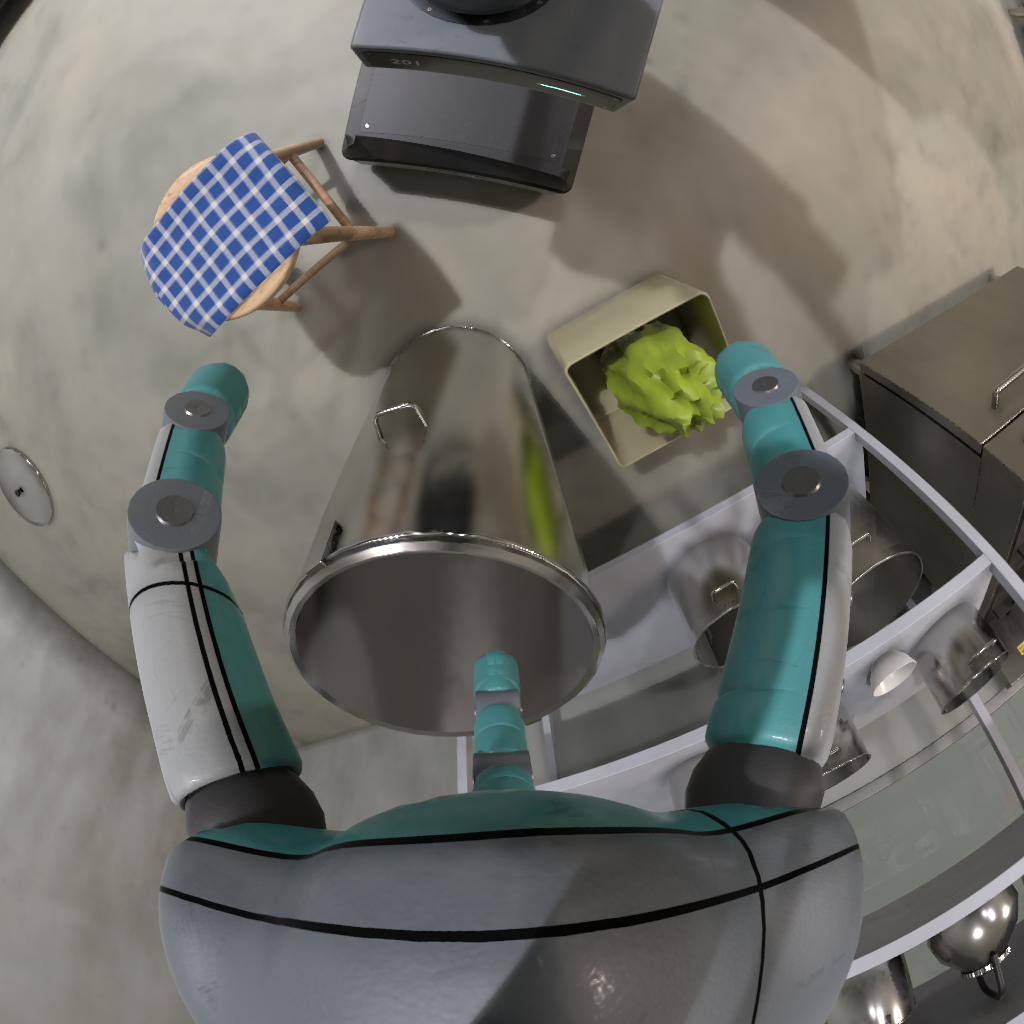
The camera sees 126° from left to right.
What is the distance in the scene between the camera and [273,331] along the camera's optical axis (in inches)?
41.78

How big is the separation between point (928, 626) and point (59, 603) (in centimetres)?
343.5

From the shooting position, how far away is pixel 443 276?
1033 mm

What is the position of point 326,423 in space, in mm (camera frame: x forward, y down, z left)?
(1238, -253, 530)

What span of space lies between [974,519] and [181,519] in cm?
146.3

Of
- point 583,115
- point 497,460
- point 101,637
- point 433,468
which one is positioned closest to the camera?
point 433,468

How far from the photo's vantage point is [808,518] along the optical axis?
0.063 m

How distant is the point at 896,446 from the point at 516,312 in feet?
3.977

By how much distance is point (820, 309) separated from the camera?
1.107 m

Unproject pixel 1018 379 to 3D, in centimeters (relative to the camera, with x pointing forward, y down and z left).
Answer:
(65.8, -35.2, -134.4)

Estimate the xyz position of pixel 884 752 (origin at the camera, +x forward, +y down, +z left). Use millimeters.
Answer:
(929, 713, -1105)

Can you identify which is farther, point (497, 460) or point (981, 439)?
point (981, 439)

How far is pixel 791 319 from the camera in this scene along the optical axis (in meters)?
1.129

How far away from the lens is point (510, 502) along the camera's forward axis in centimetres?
51.7

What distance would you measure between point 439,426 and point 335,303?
0.682 metres

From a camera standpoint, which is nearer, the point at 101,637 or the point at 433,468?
the point at 433,468

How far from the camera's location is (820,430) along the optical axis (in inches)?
53.67

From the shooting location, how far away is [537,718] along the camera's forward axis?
2.092ft

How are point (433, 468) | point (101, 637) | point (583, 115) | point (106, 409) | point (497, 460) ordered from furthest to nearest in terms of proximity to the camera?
point (101, 637)
point (106, 409)
point (583, 115)
point (497, 460)
point (433, 468)

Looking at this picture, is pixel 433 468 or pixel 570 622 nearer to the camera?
pixel 433 468

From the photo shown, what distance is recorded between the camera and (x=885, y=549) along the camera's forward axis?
845mm

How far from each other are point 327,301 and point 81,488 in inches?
51.15

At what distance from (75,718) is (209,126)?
2686 millimetres
